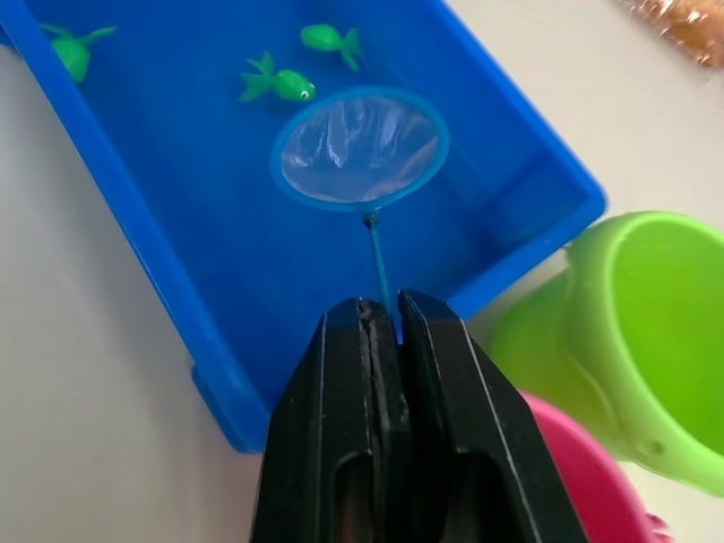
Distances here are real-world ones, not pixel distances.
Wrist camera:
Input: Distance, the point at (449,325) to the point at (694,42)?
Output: 51.3 centimeters
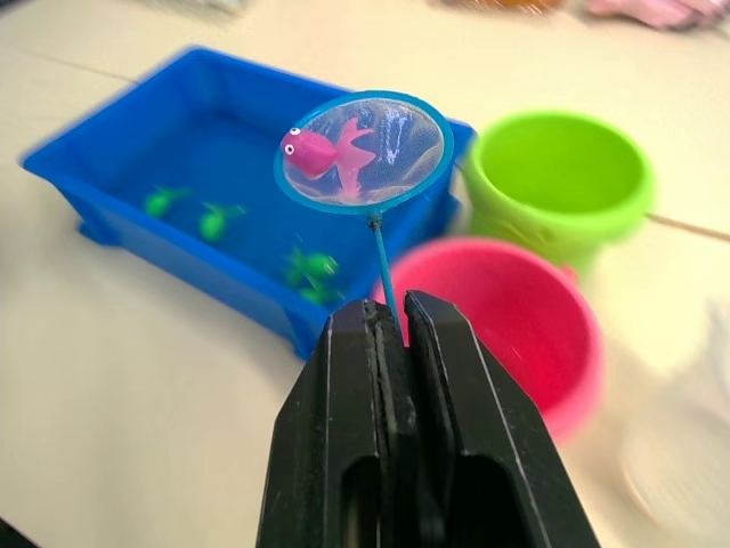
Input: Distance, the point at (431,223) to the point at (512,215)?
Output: 5.8 centimeters
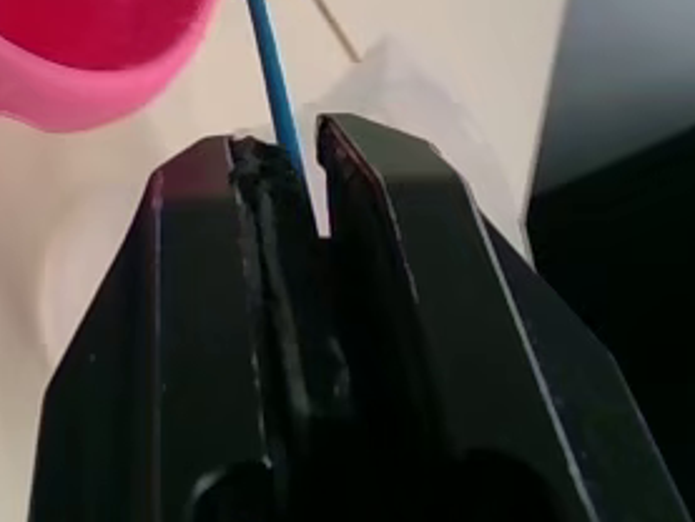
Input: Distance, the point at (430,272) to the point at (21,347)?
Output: 19.1 centimeters
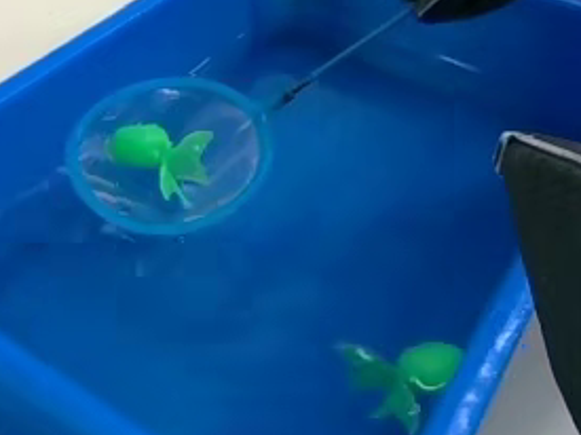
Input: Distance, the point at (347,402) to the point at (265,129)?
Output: 12.1 centimeters
